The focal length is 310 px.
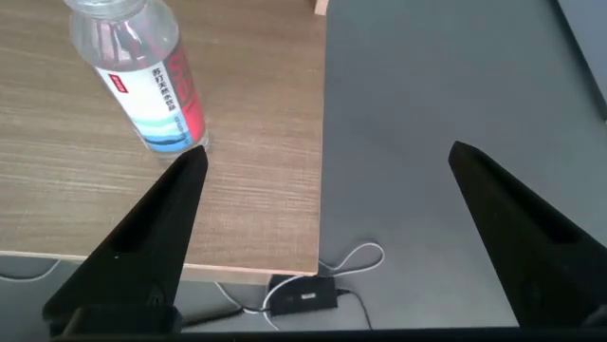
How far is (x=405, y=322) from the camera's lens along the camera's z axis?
0.932 meters

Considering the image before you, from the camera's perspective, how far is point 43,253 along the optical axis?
0.253 meters

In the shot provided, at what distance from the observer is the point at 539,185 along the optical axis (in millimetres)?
1222
